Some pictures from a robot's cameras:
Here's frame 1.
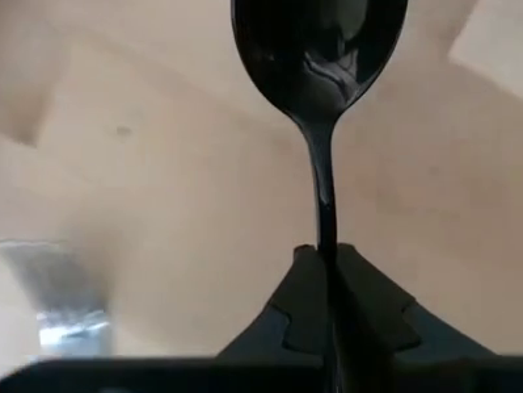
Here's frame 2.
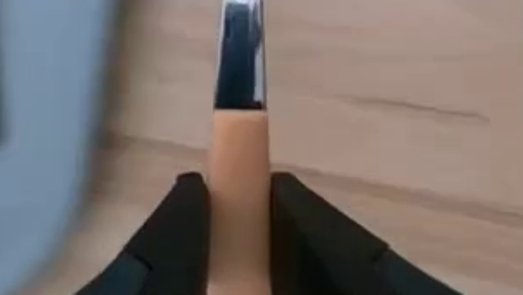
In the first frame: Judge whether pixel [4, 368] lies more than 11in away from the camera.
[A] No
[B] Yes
[A] No
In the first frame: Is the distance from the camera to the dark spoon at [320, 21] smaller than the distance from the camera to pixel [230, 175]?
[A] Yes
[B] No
[A] Yes
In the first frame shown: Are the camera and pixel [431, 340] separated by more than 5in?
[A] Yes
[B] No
[B] No
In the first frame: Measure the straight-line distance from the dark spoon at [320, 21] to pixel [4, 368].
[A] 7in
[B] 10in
[A] 7in
